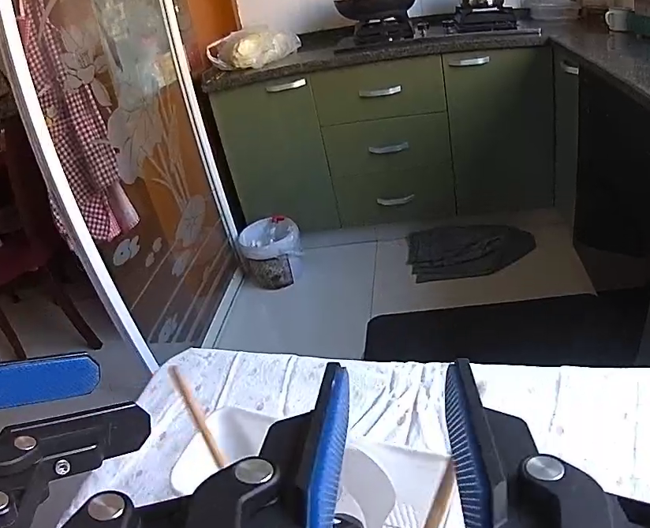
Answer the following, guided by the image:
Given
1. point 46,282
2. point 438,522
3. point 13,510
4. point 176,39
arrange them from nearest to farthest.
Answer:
point 13,510, point 438,522, point 176,39, point 46,282

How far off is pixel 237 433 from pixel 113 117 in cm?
121.9

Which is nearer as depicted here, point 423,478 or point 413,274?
point 423,478

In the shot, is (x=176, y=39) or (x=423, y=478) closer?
(x=423, y=478)

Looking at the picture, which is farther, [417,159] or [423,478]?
[417,159]

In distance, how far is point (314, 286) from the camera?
1873mm

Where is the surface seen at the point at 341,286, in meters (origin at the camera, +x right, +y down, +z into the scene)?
(0.063, 0.083, 1.836)

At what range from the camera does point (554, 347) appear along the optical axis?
1304mm

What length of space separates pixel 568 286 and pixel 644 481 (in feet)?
4.458

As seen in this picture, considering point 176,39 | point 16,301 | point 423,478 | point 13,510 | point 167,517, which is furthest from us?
point 16,301

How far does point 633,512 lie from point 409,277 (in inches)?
68.61

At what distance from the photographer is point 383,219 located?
1966mm

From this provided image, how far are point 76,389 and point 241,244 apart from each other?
1710mm

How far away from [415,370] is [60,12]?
46.25 inches

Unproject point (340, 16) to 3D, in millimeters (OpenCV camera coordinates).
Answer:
(42, -1111, 1997)

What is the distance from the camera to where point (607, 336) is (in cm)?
126.9

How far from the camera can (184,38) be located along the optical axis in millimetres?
1605

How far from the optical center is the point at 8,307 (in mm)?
2291

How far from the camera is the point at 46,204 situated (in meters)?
1.479

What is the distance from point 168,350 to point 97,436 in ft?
4.472

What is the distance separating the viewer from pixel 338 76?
162.9 cm

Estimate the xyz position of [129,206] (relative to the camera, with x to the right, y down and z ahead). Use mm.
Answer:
(-561, -161, 1306)

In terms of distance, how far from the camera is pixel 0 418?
1599 millimetres
